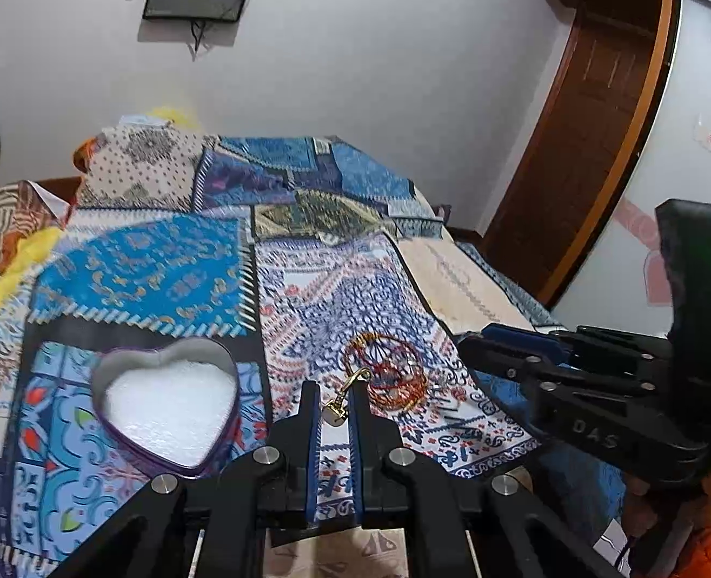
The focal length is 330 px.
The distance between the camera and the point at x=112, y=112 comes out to 97 cm.
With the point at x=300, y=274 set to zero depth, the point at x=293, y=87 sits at 92 cm.
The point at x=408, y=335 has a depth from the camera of 26 cm.
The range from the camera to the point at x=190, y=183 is 54 cm.
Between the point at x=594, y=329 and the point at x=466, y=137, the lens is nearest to the point at x=594, y=329.
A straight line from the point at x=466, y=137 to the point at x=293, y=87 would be 108 cm long.
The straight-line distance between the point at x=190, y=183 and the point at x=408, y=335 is 50 cm.
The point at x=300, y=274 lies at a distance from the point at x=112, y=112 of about 135 cm.
